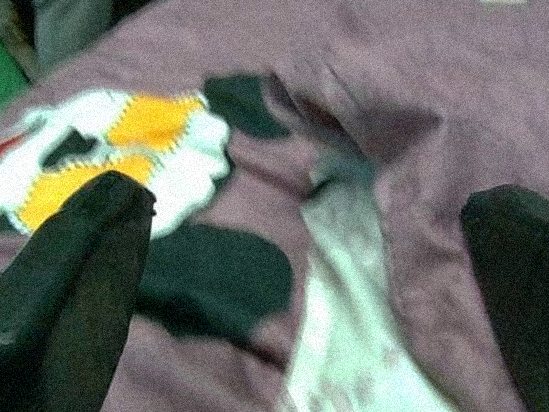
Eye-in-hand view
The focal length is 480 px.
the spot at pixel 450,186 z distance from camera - 101 mm
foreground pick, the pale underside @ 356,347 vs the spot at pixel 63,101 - the pale underside @ 356,347
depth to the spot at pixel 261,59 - 390 mm
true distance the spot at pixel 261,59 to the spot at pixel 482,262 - 325 mm
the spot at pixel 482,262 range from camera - 97 mm
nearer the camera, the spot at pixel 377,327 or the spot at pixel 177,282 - the spot at pixel 377,327
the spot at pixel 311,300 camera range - 153 mm
